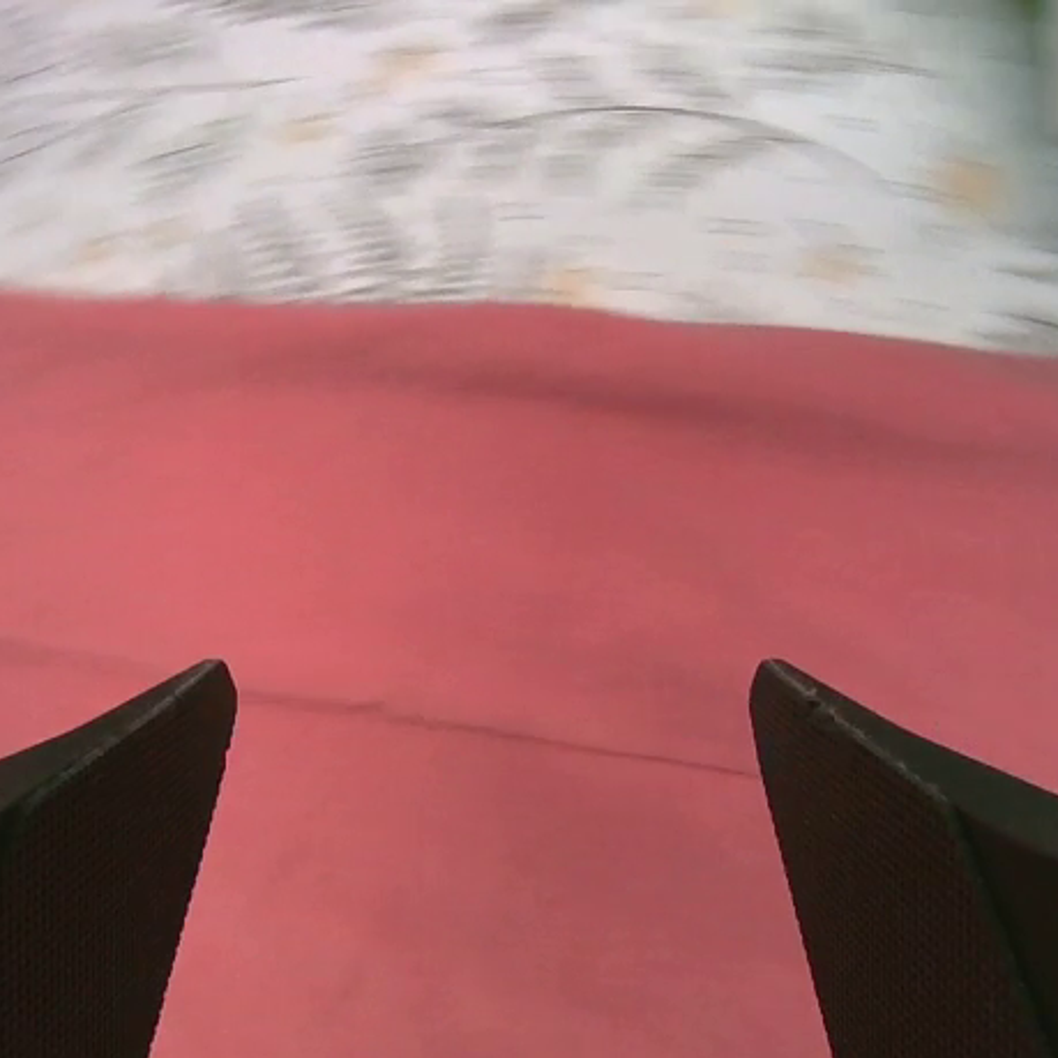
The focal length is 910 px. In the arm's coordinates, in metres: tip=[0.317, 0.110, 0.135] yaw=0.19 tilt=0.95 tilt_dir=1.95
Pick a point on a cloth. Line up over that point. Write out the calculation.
Cloth: pixel (494, 552)
Going straight down, the gripper lands at: (601, 649)
Error right in the image ≈ -0.032 m
Error up in the image ≈ 0.029 m
Image right, in the arm's axes = (cos(yaw), sin(yaw)) = (cos(0.19), sin(0.19)) = (0.982, 0.189)
Image up, in the arm's axes = (-sin(yaw), cos(yaw)) = (-0.189, 0.982)
Move = error right × image right + error up × image up = -0.032 × (0.982, 0.189) + 0.029 × (-0.189, 0.982) = (-0.037, 0.022) m
Target = tip + move = (0.317, 0.110) + (-0.037, 0.022) = (0.280, 0.132) m
Length of the move = √((-0.037)² + 0.022²) = 0.043 m
Lined up before the move (within 0.02 m)? 0.043 ≥ 0.02, so no
